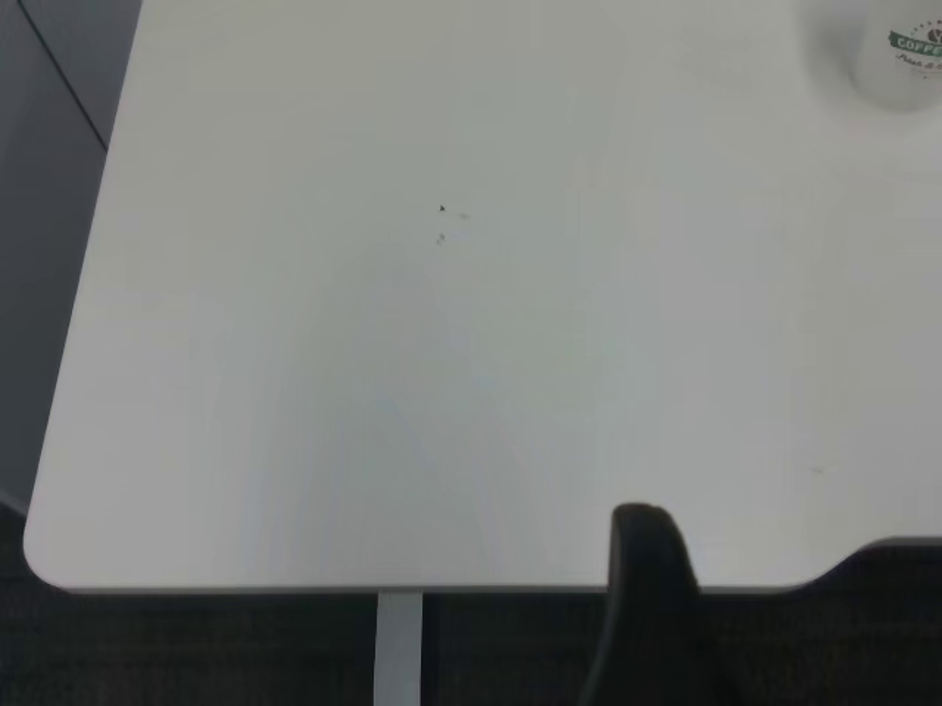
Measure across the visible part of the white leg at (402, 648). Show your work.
Real size ≈ 6.4 cm
Edge pixels: (376, 648), (422, 649)
Size in the image = √((422 - 376)² + (649 - 648)²) = 46 px
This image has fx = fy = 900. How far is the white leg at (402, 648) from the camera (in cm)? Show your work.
Distance from the camera = focal length × real size / size in the image = 900 × 6.4 / 46 = 125.2 cm
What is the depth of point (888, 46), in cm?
55.3
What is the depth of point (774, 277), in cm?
53.2
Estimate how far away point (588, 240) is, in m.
0.55
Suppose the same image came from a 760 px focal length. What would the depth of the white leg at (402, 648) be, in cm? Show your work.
Distance from the camera = focal length × real size / size in the image = 760 × 6.4 / 46 = 105.7 cm
